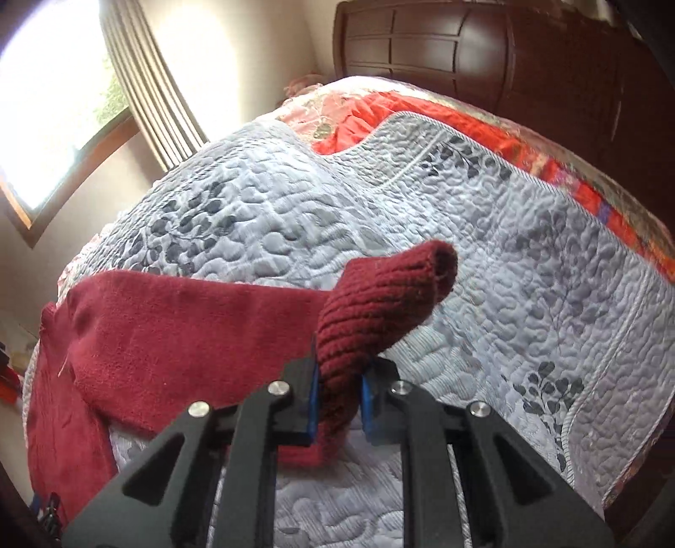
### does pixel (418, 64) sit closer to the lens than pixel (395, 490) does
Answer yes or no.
no

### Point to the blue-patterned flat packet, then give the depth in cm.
I can't see the blue-patterned flat packet here.

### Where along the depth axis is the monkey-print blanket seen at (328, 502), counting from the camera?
I'd need a view that shows the monkey-print blanket, and this one doesn't.

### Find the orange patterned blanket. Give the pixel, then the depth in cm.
(460, 118), 40.6 cm

